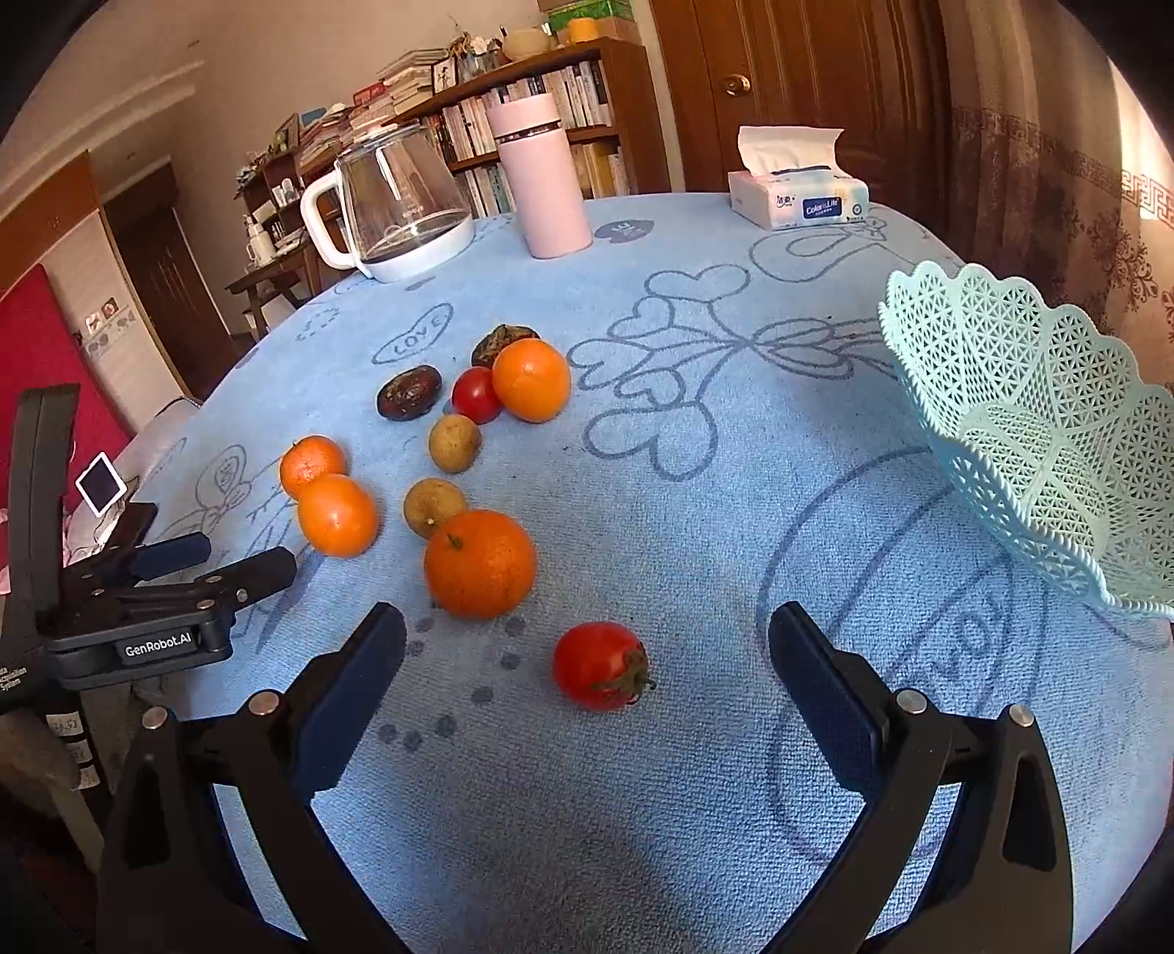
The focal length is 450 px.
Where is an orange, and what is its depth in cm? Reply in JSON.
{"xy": [478, 561], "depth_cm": 13.7}
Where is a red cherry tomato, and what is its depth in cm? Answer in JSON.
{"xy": [475, 398], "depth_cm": 21.9}
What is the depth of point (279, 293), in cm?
240.8
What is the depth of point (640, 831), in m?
0.09
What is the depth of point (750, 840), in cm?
8.4
